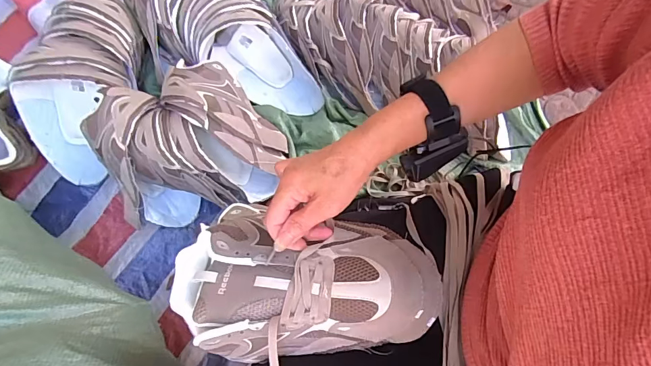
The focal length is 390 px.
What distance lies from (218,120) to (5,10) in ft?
1.966

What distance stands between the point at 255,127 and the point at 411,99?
1.448ft

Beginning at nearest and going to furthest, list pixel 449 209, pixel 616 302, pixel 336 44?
pixel 616 302
pixel 449 209
pixel 336 44

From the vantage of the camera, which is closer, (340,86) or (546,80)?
(546,80)

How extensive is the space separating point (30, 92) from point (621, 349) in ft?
2.958

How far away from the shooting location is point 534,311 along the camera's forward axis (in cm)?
24.4

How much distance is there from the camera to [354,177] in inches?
13.94

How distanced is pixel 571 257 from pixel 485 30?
725mm

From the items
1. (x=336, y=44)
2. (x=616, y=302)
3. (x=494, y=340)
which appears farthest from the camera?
(x=336, y=44)

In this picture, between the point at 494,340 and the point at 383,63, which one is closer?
the point at 494,340

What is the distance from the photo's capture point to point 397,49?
72.9 centimetres

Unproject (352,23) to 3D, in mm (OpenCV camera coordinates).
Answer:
(51, -292, 730)

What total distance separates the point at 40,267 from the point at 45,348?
144mm

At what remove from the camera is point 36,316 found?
0.516 meters

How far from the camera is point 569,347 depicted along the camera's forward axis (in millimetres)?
212

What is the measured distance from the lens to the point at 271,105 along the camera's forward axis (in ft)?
2.680

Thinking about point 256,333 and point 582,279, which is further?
point 256,333

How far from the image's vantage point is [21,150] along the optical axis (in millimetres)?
770

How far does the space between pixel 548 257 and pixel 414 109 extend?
0.569 ft

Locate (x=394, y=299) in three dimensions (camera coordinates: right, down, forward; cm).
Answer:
(6.4, 10.8, 35.7)

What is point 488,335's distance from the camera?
1.157 feet

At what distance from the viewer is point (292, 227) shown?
371mm

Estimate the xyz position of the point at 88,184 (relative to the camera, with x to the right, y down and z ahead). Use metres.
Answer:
(-0.458, 0.003, 0.797)
